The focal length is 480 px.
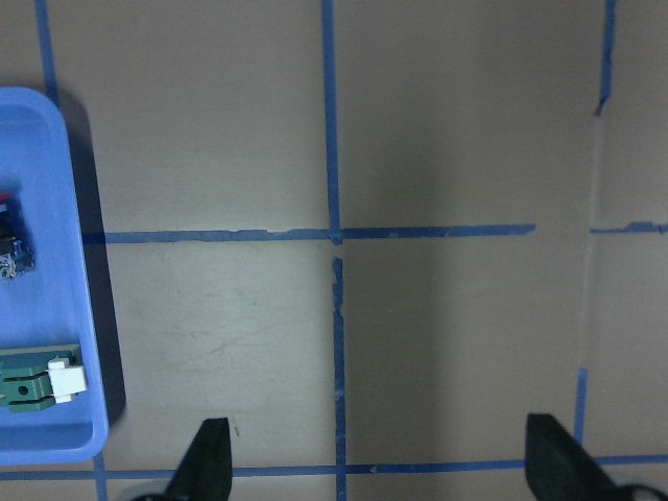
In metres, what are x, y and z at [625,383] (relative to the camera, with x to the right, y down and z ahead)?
(0.267, 0.125, 0.447)

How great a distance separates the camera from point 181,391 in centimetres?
43.7

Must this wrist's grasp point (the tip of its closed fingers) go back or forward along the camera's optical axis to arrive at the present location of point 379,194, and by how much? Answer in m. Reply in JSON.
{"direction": "forward", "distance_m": 0.248}

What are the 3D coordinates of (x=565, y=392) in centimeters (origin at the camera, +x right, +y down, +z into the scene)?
(21.0, 13.3, 44.8)

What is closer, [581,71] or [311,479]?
[581,71]

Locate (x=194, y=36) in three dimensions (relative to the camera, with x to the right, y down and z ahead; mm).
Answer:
(-114, -169, 380)

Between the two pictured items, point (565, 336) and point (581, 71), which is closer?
point (581, 71)

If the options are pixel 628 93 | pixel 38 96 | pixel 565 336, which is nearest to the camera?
pixel 38 96

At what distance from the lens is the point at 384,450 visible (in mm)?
455

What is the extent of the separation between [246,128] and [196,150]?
45 millimetres

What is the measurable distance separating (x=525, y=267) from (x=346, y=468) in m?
0.250

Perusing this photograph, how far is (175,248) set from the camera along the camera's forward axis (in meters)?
0.412

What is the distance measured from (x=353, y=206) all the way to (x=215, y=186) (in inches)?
4.59

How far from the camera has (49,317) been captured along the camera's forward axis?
41.9cm

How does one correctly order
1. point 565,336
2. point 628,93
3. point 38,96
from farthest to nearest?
point 565,336, point 628,93, point 38,96

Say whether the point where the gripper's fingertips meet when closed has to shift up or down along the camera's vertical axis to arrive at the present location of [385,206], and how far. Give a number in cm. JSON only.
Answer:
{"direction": "up", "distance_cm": 9.5}

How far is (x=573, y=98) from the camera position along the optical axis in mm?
396

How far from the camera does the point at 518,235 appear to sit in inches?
16.45

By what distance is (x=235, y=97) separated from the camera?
39.0 centimetres

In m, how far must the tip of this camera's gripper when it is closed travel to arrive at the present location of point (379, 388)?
0.292

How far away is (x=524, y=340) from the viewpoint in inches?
17.20

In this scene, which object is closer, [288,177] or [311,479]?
[288,177]

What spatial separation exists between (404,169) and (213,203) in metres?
0.163

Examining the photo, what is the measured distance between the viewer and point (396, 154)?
1.319ft

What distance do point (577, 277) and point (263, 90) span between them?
1.030 feet

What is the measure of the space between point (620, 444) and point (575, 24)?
382 mm

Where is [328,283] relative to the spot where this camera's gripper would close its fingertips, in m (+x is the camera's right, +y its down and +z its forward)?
(-0.021, -0.029, 0.262)
